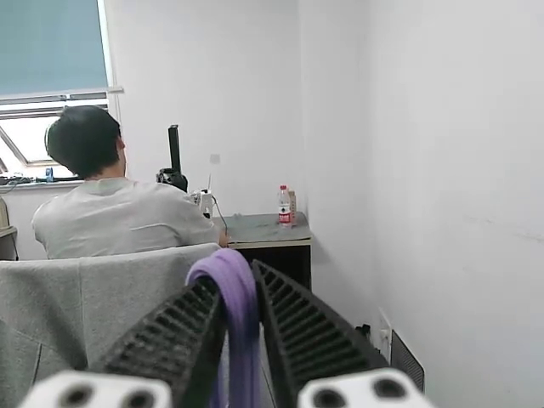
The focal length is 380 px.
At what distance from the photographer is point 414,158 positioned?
1.214 meters

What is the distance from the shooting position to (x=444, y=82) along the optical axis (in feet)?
3.299

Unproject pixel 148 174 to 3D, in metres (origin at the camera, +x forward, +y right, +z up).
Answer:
(2.219, -0.683, 0.148)

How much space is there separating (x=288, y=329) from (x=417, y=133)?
118.9 cm

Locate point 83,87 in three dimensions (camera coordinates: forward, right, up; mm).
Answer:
(2178, -1032, 638)

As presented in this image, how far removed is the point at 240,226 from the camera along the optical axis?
1988 mm

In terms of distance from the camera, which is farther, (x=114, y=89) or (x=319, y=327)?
(x=114, y=89)

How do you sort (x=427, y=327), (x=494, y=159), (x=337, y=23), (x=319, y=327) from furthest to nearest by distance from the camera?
(x=337, y=23), (x=427, y=327), (x=494, y=159), (x=319, y=327)

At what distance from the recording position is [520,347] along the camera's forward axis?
0.758m

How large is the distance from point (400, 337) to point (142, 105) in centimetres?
174.7

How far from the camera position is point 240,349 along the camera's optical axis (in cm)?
12.5

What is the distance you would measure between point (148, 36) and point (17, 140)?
0.994 meters

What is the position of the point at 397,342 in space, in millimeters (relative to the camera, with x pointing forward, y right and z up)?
(1436, 486, -528)

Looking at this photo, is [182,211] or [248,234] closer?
[182,211]

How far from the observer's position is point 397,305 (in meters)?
1.425

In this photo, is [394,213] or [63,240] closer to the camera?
[63,240]

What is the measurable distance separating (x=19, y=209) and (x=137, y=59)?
1.151m

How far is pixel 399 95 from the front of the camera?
1291 millimetres

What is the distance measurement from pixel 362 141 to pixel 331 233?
0.456 metres

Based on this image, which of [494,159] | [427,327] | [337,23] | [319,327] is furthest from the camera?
[337,23]

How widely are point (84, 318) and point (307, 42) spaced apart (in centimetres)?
156.2

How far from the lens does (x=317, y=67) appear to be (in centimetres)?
180.5

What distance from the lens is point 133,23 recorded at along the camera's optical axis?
6.900 ft
